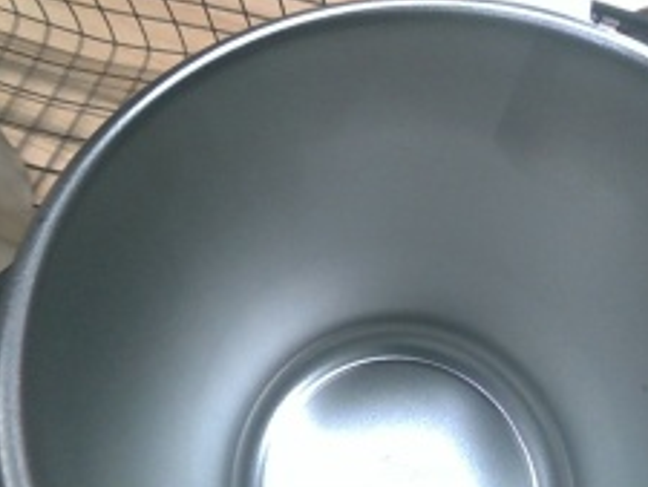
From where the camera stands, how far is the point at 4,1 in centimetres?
23.9

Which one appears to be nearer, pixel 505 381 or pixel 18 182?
pixel 505 381

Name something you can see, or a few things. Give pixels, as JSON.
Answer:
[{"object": "cup", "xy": [462, 304]}]

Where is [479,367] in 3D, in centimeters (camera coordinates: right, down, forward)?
(3.1, 2.4, 12.4)

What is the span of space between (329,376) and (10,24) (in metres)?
0.19

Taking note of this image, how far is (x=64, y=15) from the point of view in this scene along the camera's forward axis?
0.23m

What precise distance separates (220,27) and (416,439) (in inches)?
6.56

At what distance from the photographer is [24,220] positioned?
0.18 meters

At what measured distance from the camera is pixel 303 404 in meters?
0.12

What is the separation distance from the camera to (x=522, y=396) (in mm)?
118

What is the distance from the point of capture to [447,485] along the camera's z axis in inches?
4.56

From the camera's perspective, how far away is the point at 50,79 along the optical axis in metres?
0.22

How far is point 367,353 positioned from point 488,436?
0.03 meters

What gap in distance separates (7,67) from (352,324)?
17.3cm

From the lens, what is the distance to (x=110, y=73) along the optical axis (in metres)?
0.22

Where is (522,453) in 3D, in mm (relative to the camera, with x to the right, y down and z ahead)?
(37, 39, 118)
